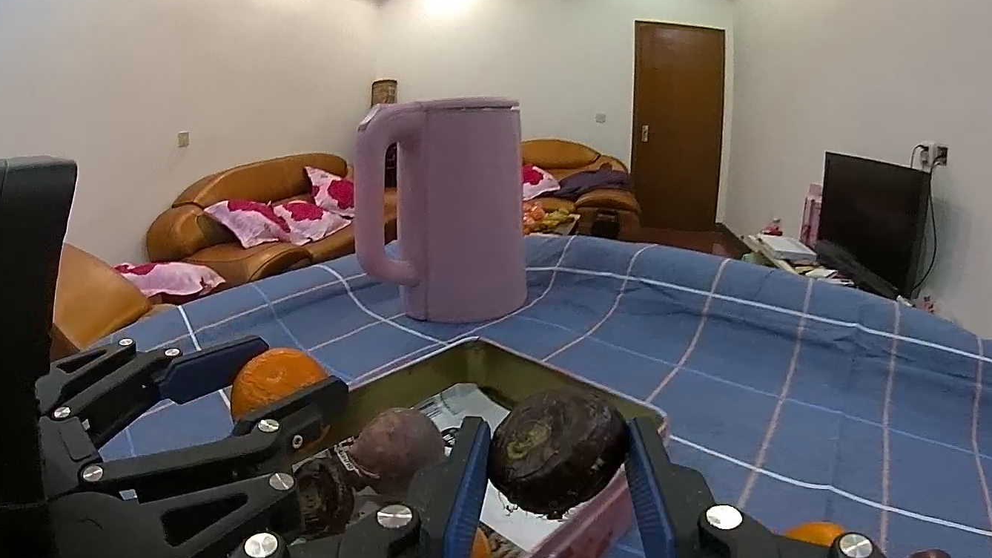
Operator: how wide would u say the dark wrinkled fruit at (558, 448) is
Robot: To fit around the dark wrinkled fruit at (558, 448), the fingers should spread 3.5 centimeters.
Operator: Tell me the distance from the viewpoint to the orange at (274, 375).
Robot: Looking through the camera, the orange at (274, 375) is about 15.5 centimeters away.
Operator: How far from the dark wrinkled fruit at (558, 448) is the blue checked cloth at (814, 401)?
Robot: As the crow flies, the blue checked cloth at (814, 401) to the dark wrinkled fruit at (558, 448) is 28.2 centimeters.
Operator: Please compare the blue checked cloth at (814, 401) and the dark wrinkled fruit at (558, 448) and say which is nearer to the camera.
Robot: In the depth comparison of the blue checked cloth at (814, 401) and the dark wrinkled fruit at (558, 448), the closer one is the dark wrinkled fruit.
